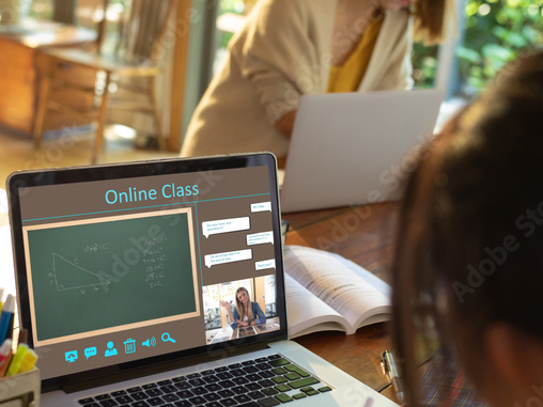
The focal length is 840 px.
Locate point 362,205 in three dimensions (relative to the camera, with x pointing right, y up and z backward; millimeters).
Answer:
(196, -5, -1801)

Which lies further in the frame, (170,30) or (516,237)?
(170,30)

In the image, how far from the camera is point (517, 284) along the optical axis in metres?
0.50

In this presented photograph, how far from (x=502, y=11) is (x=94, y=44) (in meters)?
2.12

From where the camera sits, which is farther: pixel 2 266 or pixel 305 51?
pixel 305 51

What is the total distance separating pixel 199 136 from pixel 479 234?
64.2 inches

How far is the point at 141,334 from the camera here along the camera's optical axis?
3.16 ft

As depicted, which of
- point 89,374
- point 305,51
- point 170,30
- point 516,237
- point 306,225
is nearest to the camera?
point 516,237

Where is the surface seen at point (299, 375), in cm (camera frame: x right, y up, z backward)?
(3, -21, -102)

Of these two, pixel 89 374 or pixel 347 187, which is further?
pixel 347 187

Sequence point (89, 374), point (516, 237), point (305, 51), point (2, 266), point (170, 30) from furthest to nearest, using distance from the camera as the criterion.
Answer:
point (170, 30), point (305, 51), point (2, 266), point (89, 374), point (516, 237)

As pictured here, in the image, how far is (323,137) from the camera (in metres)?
1.58

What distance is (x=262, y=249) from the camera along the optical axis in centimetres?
108

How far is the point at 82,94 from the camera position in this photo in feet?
14.1

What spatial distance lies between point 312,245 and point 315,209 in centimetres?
22

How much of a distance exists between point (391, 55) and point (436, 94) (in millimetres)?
525

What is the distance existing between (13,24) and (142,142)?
94cm

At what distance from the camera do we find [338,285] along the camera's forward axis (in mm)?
1250

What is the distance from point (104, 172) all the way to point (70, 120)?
11.9 feet

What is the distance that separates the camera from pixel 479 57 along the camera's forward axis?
4421 mm

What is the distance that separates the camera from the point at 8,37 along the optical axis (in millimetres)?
4359

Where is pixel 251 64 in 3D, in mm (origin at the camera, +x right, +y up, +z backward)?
(-47, 328, -1995)

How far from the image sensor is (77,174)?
0.93m
